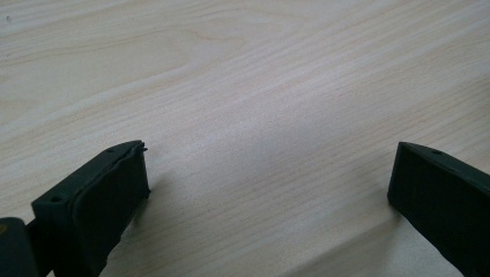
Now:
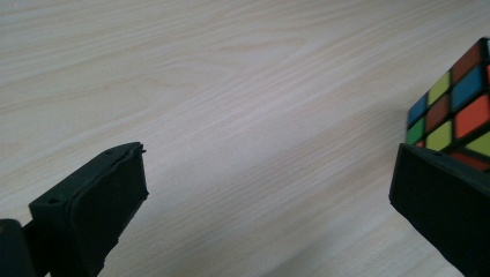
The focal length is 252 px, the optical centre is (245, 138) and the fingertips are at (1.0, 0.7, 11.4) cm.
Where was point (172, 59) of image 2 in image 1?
[216, 8]
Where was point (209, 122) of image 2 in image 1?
[263, 86]
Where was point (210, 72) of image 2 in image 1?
[263, 24]
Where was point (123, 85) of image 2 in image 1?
[156, 37]
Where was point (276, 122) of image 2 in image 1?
[350, 90]
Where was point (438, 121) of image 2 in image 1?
out of view
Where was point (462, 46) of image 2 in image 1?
out of view
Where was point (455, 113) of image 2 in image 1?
out of view
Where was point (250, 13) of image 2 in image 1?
out of view
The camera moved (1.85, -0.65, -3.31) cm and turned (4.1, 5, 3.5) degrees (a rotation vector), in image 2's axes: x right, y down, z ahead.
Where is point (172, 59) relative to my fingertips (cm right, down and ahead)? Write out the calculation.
Match in image 1: (216, 8)
Lens distortion: small
Without the rotation = (216, 8) rotated by (-4.1, -5, -3.5) degrees = (188, 31)
Disparity in y = 31 - 59 = -28 px
Pixels from centre = 31 - 138 = -107 px
Depth = (focal length * move down - pixels from centre * move ahead) / disparity = (252 * (-0.65) - (-107) * (-3.31)) / (-28) = (-163.8 - 354.17) / (-28) = -517.97 / (-28) = 18.5 cm
Right of the camera = (x - centre x) * depth / focal length = (172 - 245) * 18.5 / 252 = -5.4 cm
Down from the camera = (y - centre y) * depth / focal length = (59 - 138) * 18.5 / 252 = -5.8 cm
From the fingertips = (right, down, depth) - fingertips = (-5.4, -5.8, 18.5) - (1.0, 0.7, 11.4) = (-6.4, -6.5, 7.1) cm
Between the fingers? no
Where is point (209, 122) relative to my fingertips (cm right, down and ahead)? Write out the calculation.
Match in image 1: (263, 86)
Lens distortion: small
Without the rotation = (263, 86) rotated by (-4.1, -5, -3.5) degrees = (238, 104)
Disparity in x = 238 - 209 = 29 px
Pixels from centre = 238 - 245 = -7 px
Depth = (focal length * move right - pixels from centre * move ahead) / disparity = (252 * 1.85 - (-7) * (-3.31)) / 29 = (466.2 - 23.17) / 29 = 443.03 / 29 = 15.3 cm
Right of the camera = (x - centre x) * depth / focal length = (209 - 245) * 15.3 / 252 = -2.2 cm
Down from the camera = (y - centre y) * depth / focal length = (122 - 138) * 15.3 / 252 = -1.0 cm
From the fingertips = (right, down, depth) - fingertips = (-2.2, -1.0, 15.3) - (1.0, 0.7, 11.4) = (-3.2, -1.7, 3.9) cm
Between the fingers? no
